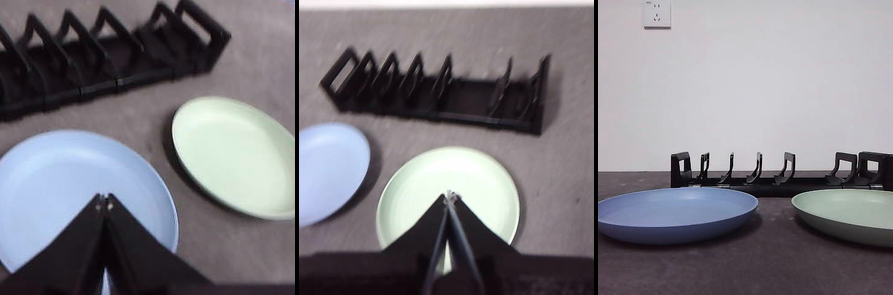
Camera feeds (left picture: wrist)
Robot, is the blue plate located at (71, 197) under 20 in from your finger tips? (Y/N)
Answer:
Y
